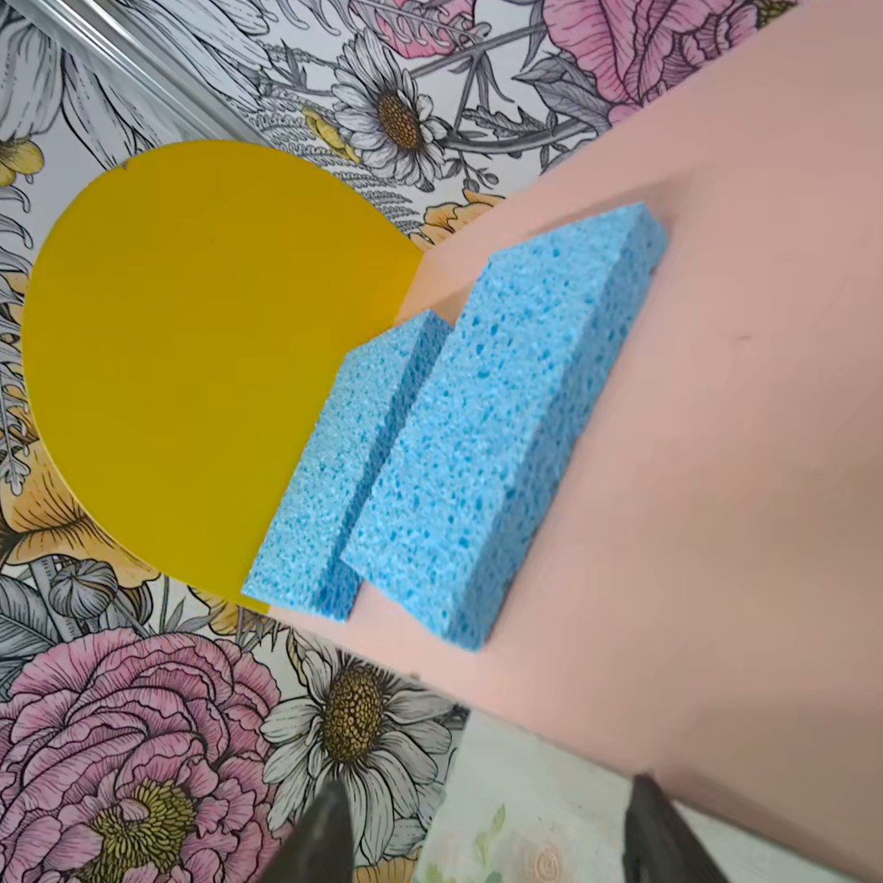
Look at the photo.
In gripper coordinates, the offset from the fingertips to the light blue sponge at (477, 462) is 0.001 metres left, 0.024 metres up and 0.079 metres forward.
